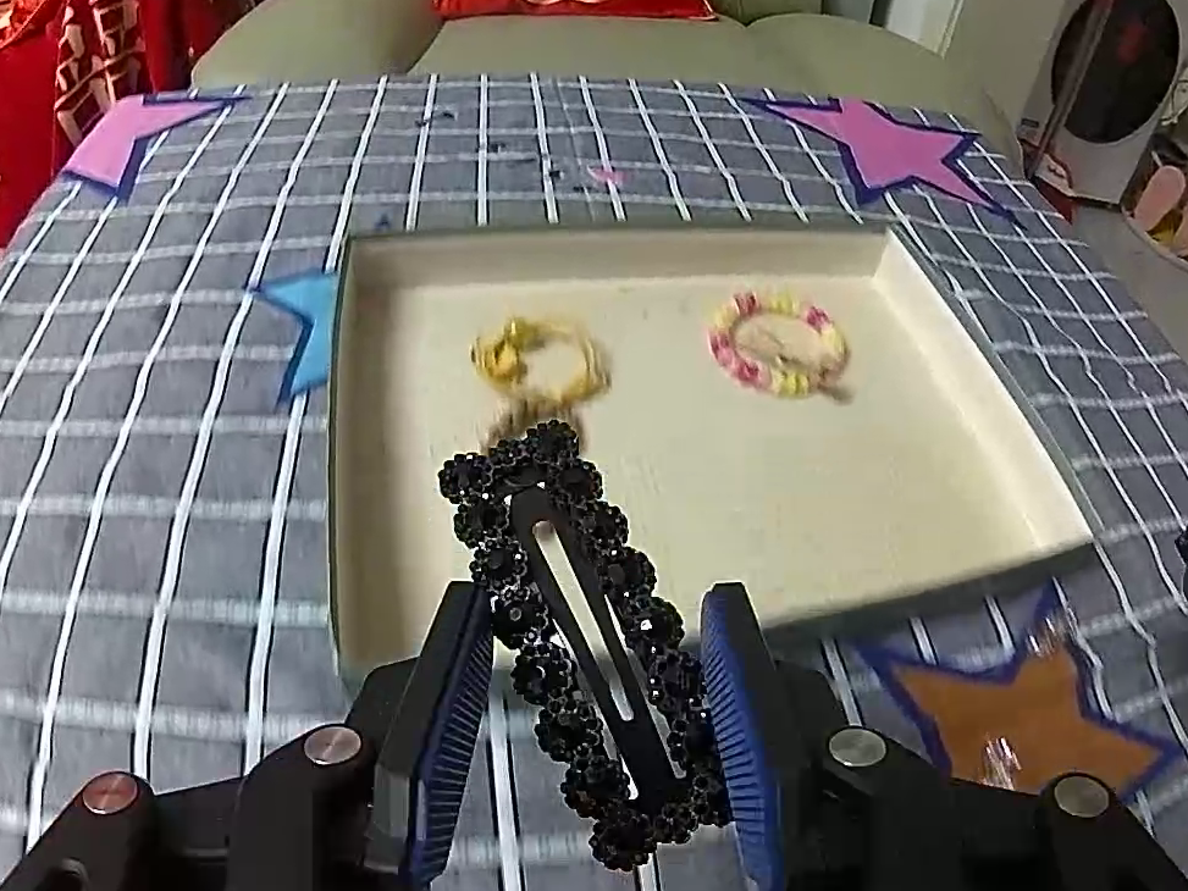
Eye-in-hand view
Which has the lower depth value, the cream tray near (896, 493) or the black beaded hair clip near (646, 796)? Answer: the black beaded hair clip
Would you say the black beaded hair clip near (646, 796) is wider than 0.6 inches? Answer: yep
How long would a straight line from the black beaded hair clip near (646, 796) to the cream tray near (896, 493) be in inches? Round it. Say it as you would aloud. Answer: nine inches
